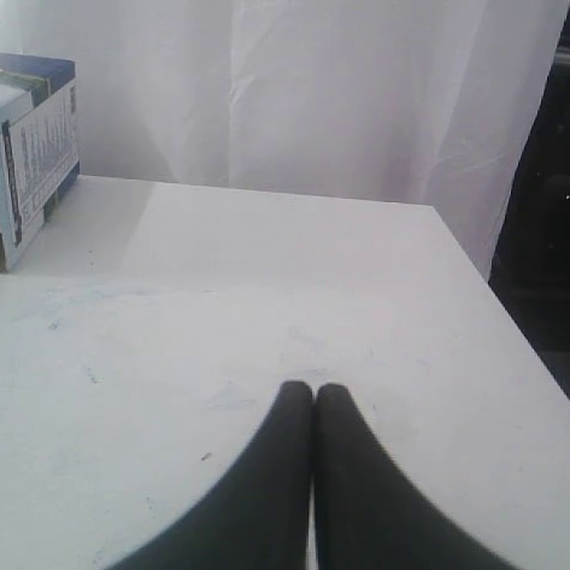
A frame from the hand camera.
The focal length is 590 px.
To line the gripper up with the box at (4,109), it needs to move 23.5 centimetres left.
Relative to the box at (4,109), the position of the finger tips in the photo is lower.
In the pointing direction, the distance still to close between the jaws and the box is 37.8 centimetres.
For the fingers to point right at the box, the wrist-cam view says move up.
